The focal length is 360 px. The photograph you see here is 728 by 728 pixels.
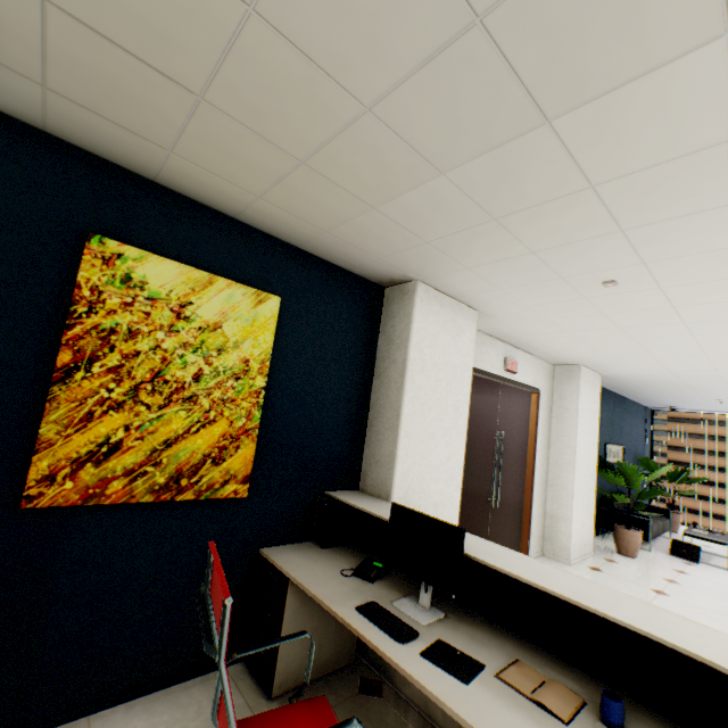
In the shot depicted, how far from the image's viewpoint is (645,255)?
229 centimetres

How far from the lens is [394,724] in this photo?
2170 mm

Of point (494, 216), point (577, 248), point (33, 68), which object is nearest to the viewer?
point (33, 68)

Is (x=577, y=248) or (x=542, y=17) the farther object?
(x=577, y=248)

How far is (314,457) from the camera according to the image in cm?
294

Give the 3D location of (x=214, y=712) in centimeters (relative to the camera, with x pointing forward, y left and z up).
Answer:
(148, 61, -142)

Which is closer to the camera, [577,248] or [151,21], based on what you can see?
[151,21]

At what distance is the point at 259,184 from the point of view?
2.09 metres

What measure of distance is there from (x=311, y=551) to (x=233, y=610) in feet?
2.03

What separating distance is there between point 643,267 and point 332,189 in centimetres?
212

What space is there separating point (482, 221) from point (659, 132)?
2.86 feet

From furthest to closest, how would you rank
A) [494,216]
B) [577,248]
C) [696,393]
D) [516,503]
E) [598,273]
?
[696,393] → [516,503] → [598,273] → [577,248] → [494,216]

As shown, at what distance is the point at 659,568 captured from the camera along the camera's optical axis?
578 cm

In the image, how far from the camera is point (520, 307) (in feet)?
11.6

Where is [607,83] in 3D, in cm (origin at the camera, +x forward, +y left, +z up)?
(123, -83, 95)

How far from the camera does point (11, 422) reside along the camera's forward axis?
179cm

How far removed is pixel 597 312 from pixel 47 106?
161 inches

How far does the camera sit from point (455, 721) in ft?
6.92

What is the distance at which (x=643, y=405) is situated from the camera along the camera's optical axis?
9.88 m

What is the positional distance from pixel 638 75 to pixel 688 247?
1401mm

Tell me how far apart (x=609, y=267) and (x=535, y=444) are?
145 inches

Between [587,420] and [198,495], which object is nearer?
[198,495]

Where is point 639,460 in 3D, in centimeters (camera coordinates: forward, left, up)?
(938, -711, -248)
